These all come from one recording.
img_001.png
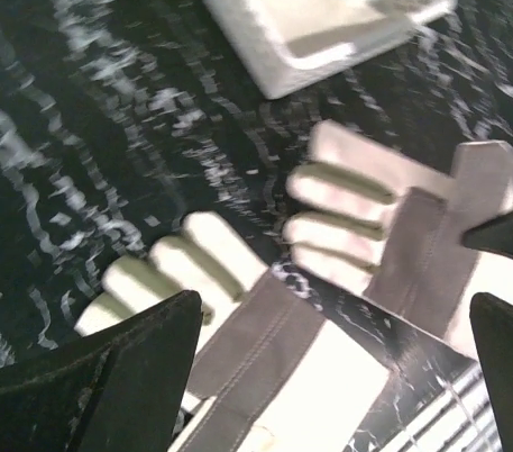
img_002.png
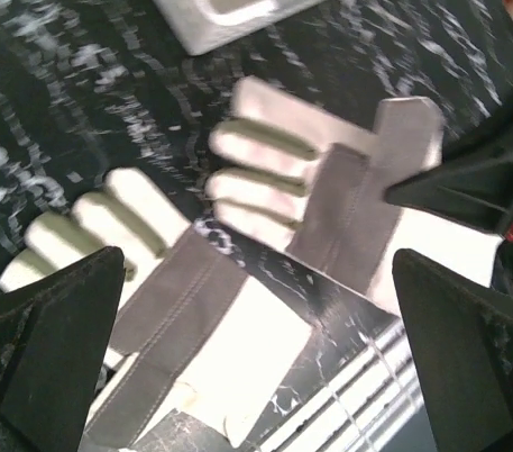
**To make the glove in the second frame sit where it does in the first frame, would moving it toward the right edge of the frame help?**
yes

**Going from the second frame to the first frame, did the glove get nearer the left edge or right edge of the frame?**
right edge

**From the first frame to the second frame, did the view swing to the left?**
no

